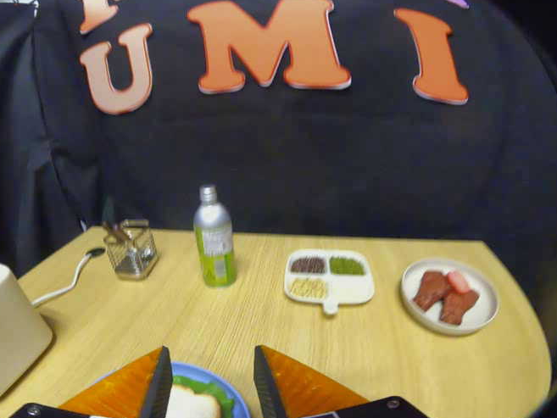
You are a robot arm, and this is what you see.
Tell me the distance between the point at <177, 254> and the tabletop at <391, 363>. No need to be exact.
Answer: Approximately 506 mm.
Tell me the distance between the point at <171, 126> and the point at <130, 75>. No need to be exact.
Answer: Approximately 246 mm.
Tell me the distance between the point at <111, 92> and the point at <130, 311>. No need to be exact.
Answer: Approximately 775 mm.
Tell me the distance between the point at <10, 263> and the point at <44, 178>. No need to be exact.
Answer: Approximately 414 mm.
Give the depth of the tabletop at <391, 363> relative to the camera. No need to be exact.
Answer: Approximately 300 mm.
